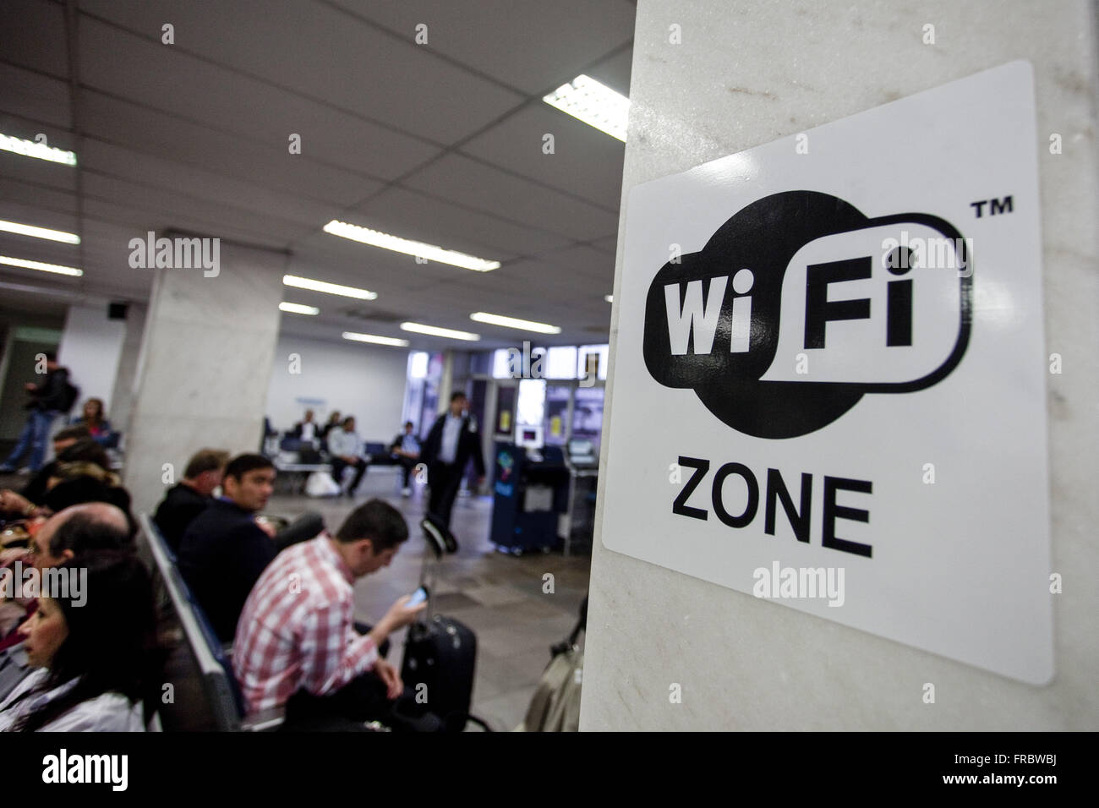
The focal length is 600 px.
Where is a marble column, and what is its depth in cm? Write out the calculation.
Location: (204, 366)
Endpoints: (139, 511), (252, 248)
Size in the image = sqrt((252 - 139)**2 + (511 - 248)**2) = 286 px
Actual size ~ 224.1 cm
Distance = focal length * actual size / size in the image = 600 * 224.1 / 286 = 470.1 cm
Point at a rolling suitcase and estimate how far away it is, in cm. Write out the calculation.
Location: (440, 647)
Endpoints: (429, 515), (450, 731)
Size in the image = sqrt((450 - 429)**2 + (731 - 515)**2) = 217 px
Actual size ~ 90.3 cm
Distance = focal length * actual size / size in the image = 600 * 90.3 / 217 = 249.7 cm
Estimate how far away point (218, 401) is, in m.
4.774
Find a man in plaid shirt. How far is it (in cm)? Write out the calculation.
Location: (321, 622)
Endpoints: (288, 723), (378, 499)
Size in the image = sqrt((378 - 288)**2 + (723 - 499)**2) = 241 px
Actual size ~ 82.1 cm
Distance = focal length * actual size / size in the image = 600 * 82.1 / 241 = 204.4 cm
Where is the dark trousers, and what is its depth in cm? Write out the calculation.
Location: (358, 709)
Endpoints: (286, 709), (440, 720)
Size in the image = sqrt((440 - 286)**2 + (720 - 709)**2) = 154 px
Actual size ~ 54.5 cm
Distance = focal length * actual size / size in the image = 600 * 54.5 / 154 = 212.3 cm
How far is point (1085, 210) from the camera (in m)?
0.771
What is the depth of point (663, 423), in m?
0.997
